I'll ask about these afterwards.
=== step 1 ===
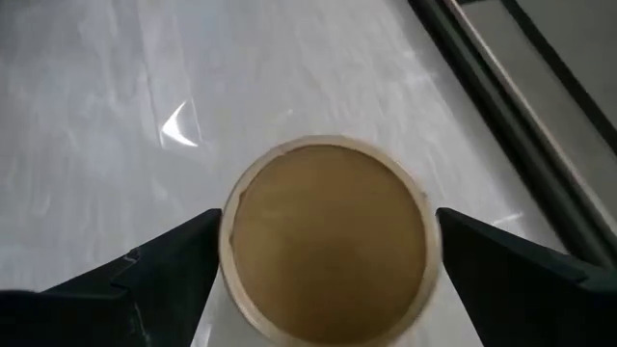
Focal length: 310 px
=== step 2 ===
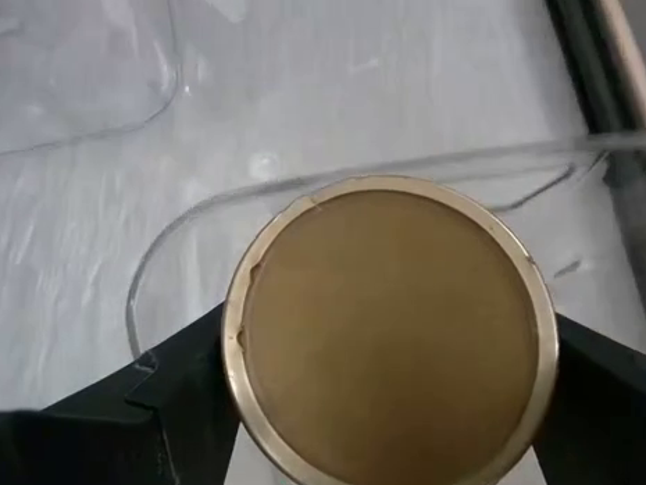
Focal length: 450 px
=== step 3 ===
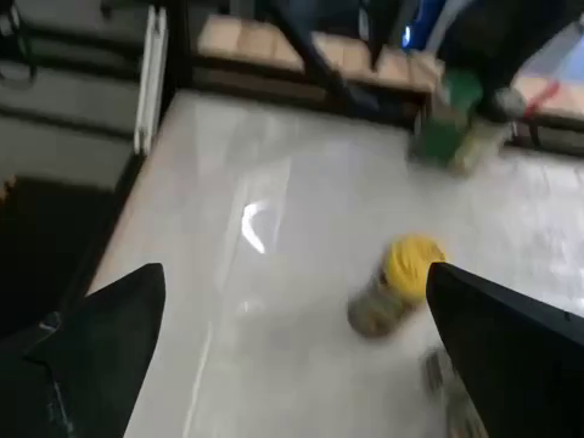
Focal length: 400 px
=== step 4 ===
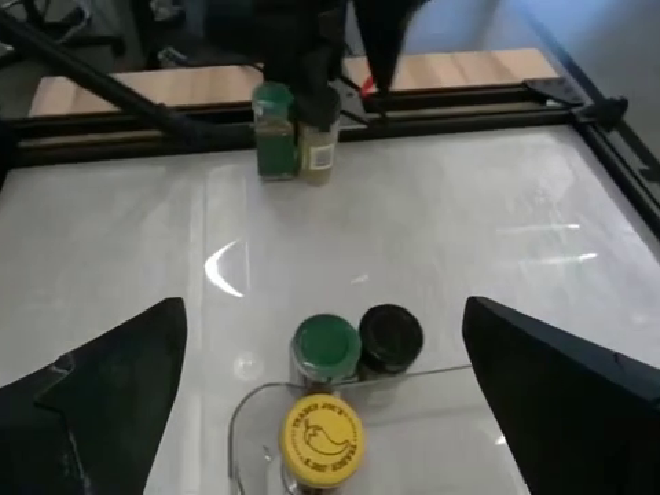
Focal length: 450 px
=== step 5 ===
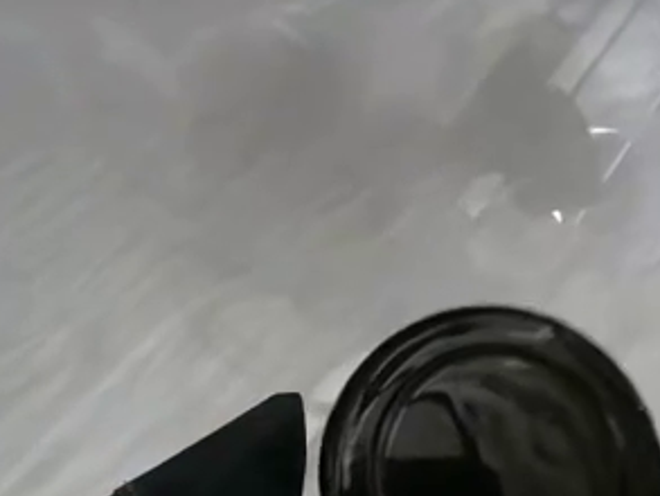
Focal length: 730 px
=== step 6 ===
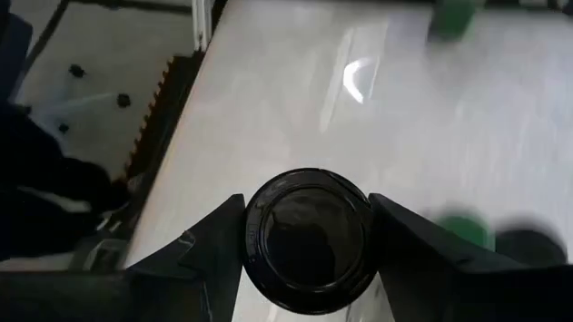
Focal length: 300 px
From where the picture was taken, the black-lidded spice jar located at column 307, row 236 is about 9.1 cm away.
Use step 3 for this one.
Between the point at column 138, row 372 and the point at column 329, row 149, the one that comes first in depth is the point at column 138, row 372.
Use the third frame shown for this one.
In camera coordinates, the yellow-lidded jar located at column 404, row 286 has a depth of 27.6 cm.
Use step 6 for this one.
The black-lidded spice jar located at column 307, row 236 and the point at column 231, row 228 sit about 2.5 cm from each other.
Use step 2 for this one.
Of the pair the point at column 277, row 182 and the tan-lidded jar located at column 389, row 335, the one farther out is the point at column 277, row 182.
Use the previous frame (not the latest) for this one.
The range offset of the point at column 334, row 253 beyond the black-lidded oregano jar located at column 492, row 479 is 12.9 cm.
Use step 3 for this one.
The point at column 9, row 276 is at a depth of 114.0 cm.
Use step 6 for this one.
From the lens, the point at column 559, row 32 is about 36.1 cm away.
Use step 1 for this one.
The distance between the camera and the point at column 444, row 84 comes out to 23.7 cm.
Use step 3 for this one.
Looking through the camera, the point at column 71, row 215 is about 129.7 cm away.
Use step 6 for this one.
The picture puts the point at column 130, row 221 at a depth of 37.0 cm.
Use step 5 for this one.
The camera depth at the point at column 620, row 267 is 21.4 cm.
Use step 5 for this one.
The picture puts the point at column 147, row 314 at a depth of 21.3 cm.
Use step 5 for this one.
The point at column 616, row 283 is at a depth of 21.2 cm.
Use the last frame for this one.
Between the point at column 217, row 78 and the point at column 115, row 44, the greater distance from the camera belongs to the point at column 115, row 44.
